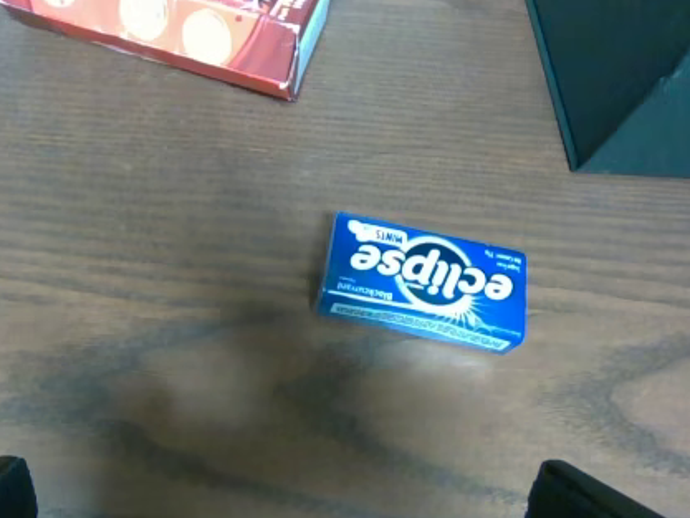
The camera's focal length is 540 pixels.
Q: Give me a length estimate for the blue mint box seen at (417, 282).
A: 7.6 cm
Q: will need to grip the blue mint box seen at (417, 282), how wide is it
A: 3.9 cm
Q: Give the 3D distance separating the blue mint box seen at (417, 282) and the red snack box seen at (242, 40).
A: 12.6 cm
